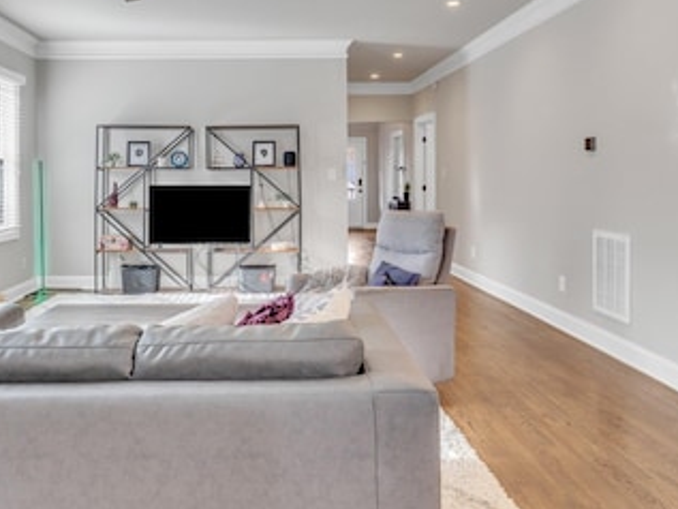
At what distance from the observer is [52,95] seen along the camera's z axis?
21.3 ft

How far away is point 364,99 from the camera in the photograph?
33.6 feet

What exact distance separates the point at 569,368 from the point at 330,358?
3.18 metres

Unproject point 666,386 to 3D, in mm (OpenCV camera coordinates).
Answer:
(1870, 737, 4108)

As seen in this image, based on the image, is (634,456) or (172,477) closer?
(172,477)

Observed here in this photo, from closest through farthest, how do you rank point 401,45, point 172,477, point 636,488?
point 172,477
point 636,488
point 401,45

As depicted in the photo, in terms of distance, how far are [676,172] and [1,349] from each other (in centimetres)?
376

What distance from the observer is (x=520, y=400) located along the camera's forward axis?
3.79m

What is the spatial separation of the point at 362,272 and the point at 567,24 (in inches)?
109

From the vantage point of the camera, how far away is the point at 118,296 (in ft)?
21.5

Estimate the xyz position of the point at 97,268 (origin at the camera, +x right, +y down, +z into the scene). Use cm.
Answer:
(-260, 14, 670)

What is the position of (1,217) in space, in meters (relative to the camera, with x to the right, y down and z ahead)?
(-3.28, -0.36, 5.90)

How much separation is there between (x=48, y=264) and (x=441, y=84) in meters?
5.40

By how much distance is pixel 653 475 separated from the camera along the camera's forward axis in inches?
117

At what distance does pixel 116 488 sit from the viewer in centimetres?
154

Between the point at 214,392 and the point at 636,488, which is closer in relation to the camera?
the point at 214,392

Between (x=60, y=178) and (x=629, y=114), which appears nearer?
(x=629, y=114)

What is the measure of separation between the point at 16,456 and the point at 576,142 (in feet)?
15.3

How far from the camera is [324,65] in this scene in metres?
6.79

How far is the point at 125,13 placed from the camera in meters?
5.33

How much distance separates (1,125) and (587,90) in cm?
518

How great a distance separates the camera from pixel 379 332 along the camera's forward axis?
83.1 inches

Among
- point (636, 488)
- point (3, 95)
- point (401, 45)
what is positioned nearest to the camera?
point (636, 488)
